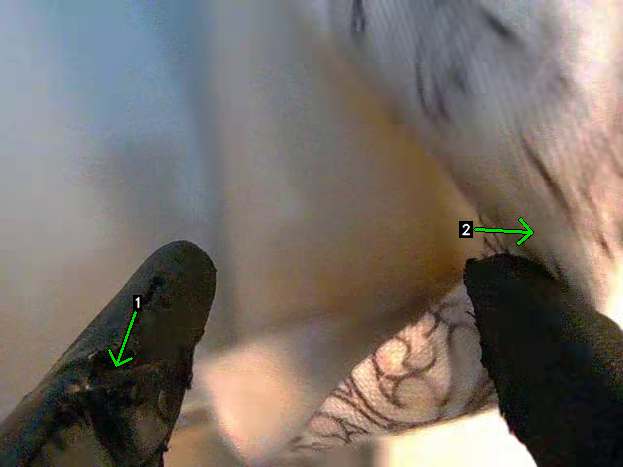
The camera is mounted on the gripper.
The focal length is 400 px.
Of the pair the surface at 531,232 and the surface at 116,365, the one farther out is the surface at 531,232.
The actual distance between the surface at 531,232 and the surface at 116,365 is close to 0.083 m.
